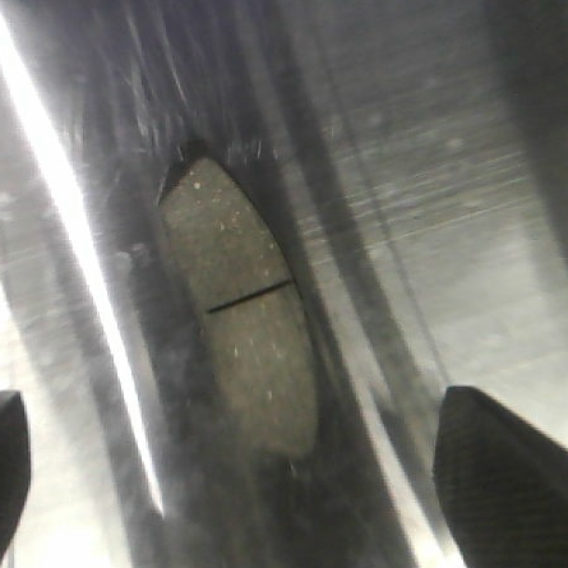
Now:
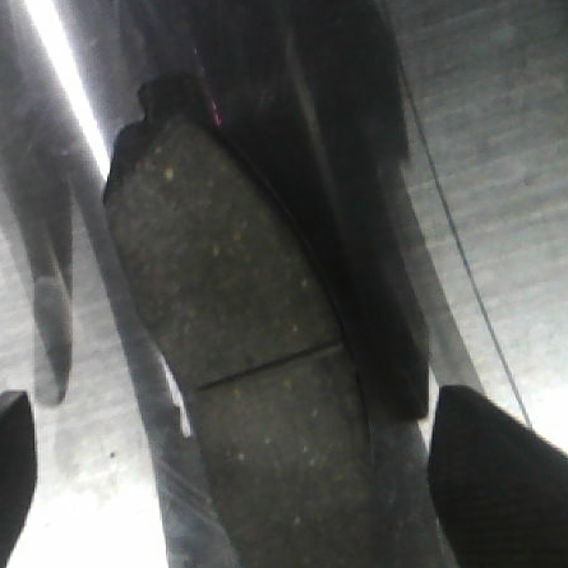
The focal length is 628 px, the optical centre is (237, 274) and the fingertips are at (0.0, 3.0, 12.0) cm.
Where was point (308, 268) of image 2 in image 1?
[273, 238]
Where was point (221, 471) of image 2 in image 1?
[224, 362]
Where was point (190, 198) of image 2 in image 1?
[208, 198]
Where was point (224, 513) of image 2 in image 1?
[225, 391]
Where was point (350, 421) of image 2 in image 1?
[299, 329]
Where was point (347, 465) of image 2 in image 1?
[299, 357]
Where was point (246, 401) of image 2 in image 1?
[238, 317]
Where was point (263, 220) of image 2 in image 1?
[248, 210]
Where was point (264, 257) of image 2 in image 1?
[249, 231]
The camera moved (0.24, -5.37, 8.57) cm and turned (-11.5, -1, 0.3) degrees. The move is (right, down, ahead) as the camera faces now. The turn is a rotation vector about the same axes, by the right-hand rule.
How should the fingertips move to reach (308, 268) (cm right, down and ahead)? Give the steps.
In image 1: (273, 238)
Lens distortion: small
Corrected for the turn = (273, 238) rotated by (11.5, 1, -0.3) degrees = (285, 108)
Disparity in y = 108 − 268 = -160 px
Pixels from centre = 108 − 274 = -166 px
Depth = (focal length × move down − pixels from centre × move ahead) ÷ disparity = (628 × (-5.37) − (-166) × 8.57) ÷ (-160) = (-3372.36 − (-1422.62)) ÷ (-160) = -1949.74 ÷ (-160) = 12.2 cm
Right of the camera = (x − centre x) × depth ÷ focal length = (308 − 237) × 12.2 ÷ 628 = 1.4 cm
Down from the camera = (y − centre y) × depth ÷ focal length = (268 − 274) × 12.2 ÷ 628 = -0.1 cm
Offset = (right, down, depth) − fingertips = (1.4, -0.1, 12.2) − (0.0, 3.0, 12.0) = (1.4, -3.1, 0.2) cm
Between the fingers? no
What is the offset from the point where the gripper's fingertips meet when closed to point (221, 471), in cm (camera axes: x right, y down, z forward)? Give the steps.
In image 1: (224, 362)
Lens distortion: small
Corrected for the turn = (224, 362) rotated by (11.5, 1, -0.3) degrees = (235, 235)
Disparity in y = 235 − 471 = -236 px
Pixels from centre = 235 − 274 = -39 px
Depth = (focal length × move down − pixels from centre × move ahead) ÷ disparity = (628 × (-5.37) − (-39) × 8.57) ÷ (-236) = (-3372.36 − (-334.23)) ÷ (-236) = -3038.13 ÷ (-236) = 12.9 cm
Right of the camera = (x − centre x) × depth ÷ focal length = (221 − 237) × 12.9 ÷ 628 = -0.3 cm
Down from the camera = (y − centre y) × depth ÷ focal length = (471 − 274) × 12.9 ÷ 628 = 4.0 cm
Offset = (right, down, depth) − fingertips = (-0.3, 4.0, 12.9) − (0.0, 3.0, 12.0) = (-0.3, 1.0, 0.9) cm
Between the fingers? maybe
